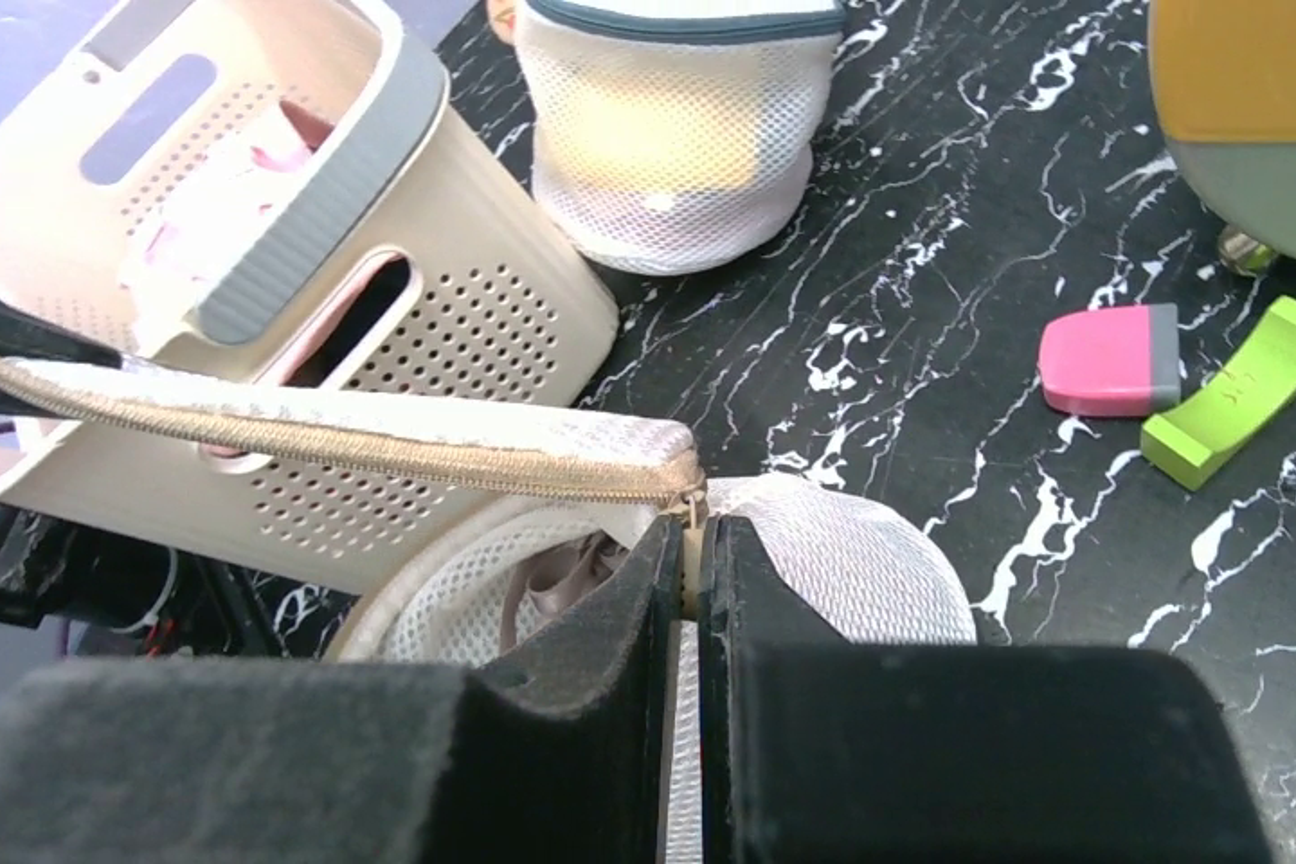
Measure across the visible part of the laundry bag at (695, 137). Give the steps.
Real size ≈ 15.1 cm
Edge pixels: (533, 137), (810, 137)
Apparent size = 810 - 533 = 277 px
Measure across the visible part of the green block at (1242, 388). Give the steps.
Real size ≈ 2.5 cm
Edge pixels: (1224, 369), (1271, 418)
Apparent size = sqrt((1271 - 1224)^2 + (418 - 369)^2) = 68 px
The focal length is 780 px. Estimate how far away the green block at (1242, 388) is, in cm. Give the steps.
Depth = focal length * real size / apparent size = 780 * 2.5 / 68 = 28.7 cm
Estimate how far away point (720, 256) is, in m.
0.417
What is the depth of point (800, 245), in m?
0.435
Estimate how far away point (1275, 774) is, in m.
0.031
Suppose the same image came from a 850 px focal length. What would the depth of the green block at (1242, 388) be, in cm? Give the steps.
Depth = focal length * real size / apparent size = 850 * 2.5 / 68 = 31.2 cm
